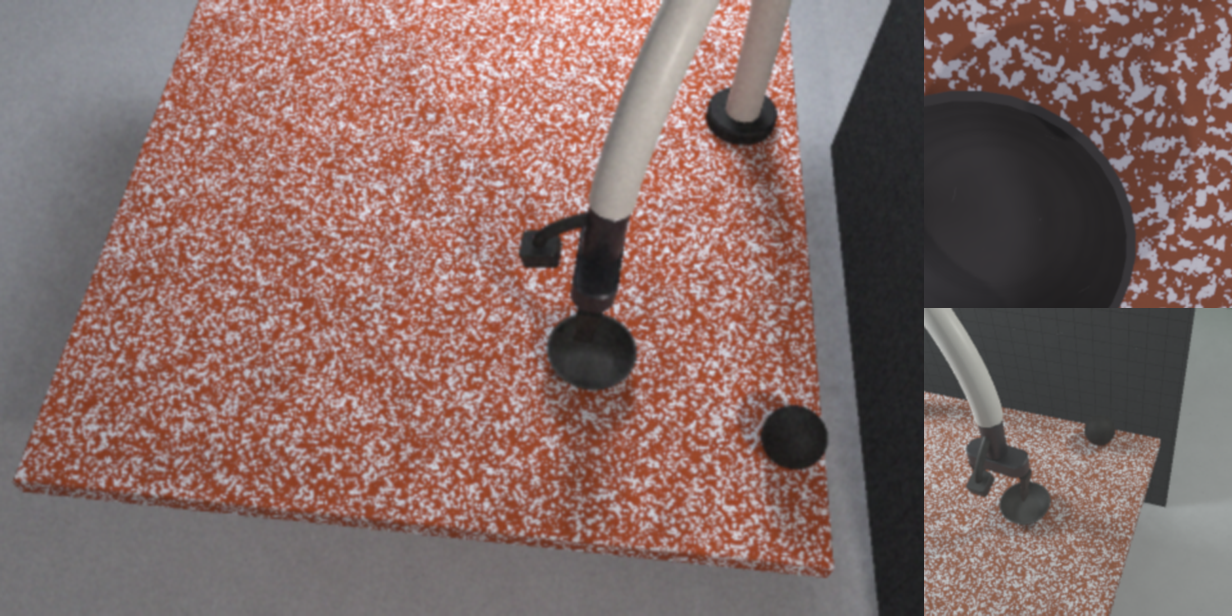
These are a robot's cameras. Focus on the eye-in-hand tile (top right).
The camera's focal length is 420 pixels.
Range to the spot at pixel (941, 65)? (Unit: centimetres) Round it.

14 centimetres

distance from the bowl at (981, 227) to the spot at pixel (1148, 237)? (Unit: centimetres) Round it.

6 centimetres

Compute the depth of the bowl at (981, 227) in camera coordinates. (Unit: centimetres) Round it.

16 centimetres

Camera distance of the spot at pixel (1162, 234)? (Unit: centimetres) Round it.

16 centimetres

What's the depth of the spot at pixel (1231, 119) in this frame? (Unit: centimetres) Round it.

15 centimetres

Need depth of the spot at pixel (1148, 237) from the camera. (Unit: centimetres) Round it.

16 centimetres

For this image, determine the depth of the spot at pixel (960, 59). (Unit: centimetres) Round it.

14 centimetres

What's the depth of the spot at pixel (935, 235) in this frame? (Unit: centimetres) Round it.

16 centimetres

